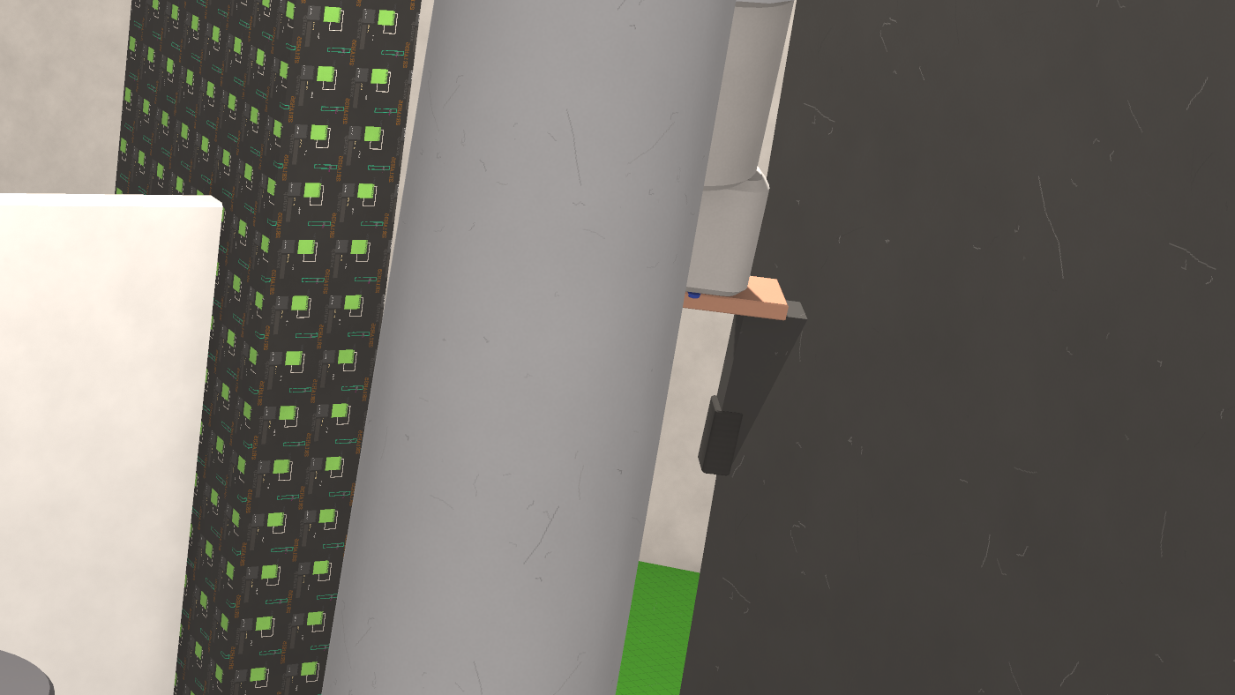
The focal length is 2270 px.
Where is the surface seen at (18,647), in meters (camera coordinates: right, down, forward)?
(-0.655, 0.328, 2.480)

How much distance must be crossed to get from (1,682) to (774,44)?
0.408 m

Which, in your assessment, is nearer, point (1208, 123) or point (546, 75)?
point (546, 75)

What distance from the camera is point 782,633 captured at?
1160mm

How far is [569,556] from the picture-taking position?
0.516m

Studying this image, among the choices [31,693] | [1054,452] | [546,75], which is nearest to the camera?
[546,75]

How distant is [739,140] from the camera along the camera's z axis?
0.739 m

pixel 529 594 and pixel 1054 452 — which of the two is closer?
pixel 529 594

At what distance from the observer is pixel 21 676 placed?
90.4 cm

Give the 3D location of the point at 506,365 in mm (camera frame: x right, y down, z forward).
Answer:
(-25, 4, 507)

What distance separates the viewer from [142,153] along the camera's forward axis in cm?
264.1

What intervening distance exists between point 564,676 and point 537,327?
8.2 centimetres

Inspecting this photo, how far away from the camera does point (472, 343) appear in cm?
50.9

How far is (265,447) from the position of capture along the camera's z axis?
241.4 centimetres

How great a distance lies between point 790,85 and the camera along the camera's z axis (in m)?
1.142

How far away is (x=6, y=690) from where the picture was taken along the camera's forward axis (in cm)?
89.0

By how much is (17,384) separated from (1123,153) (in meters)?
1.668

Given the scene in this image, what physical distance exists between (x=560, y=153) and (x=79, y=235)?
1.946m

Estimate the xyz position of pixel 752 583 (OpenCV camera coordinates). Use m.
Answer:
(0.070, 0.123, 1.180)

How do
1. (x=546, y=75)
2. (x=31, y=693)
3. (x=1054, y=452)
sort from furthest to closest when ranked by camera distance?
1. (x=1054, y=452)
2. (x=31, y=693)
3. (x=546, y=75)

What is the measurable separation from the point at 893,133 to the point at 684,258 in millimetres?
564

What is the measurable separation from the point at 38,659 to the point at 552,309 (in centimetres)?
211.6
